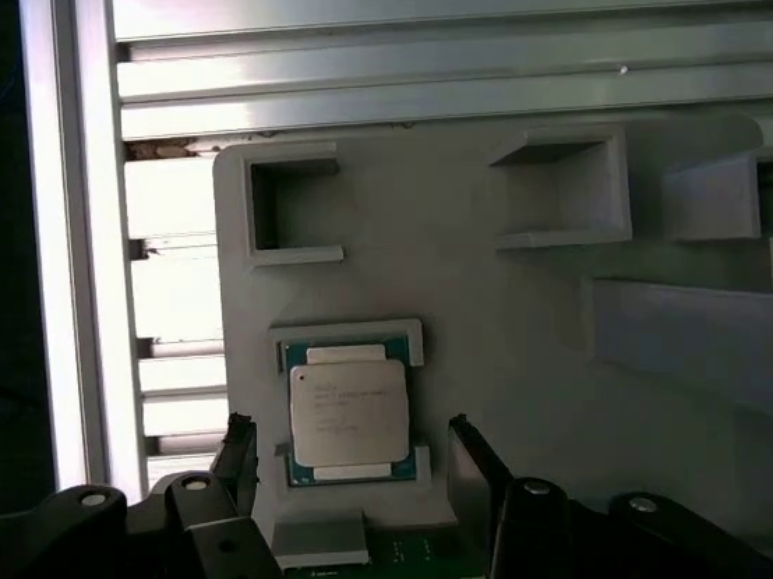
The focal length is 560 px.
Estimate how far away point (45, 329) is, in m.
0.22
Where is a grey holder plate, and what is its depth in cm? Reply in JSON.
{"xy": [507, 356], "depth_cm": 21.6}
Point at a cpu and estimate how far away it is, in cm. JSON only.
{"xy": [349, 410], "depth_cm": 20.1}
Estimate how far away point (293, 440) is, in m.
0.20
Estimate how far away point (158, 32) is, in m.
0.22
